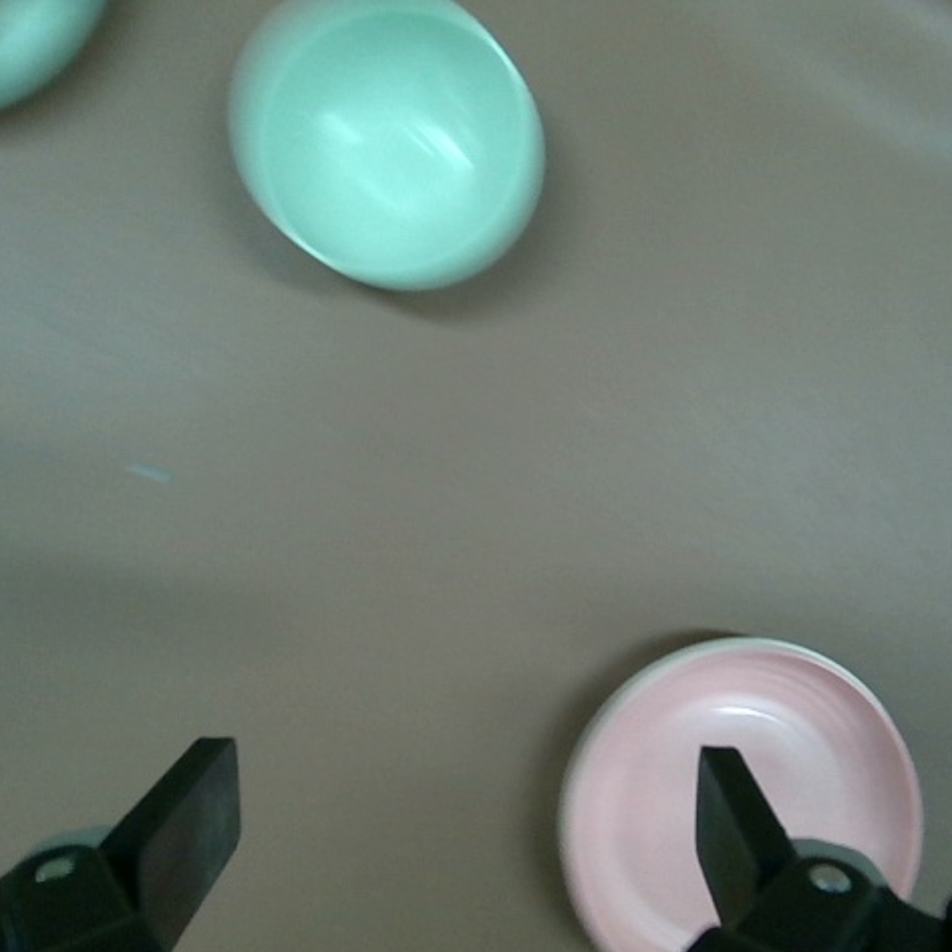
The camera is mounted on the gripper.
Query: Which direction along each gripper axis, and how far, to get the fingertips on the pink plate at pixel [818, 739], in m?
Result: The gripper should go 0.178m right, 0.100m down and 0.262m forward.
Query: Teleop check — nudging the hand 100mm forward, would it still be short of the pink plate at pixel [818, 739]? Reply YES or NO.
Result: YES.
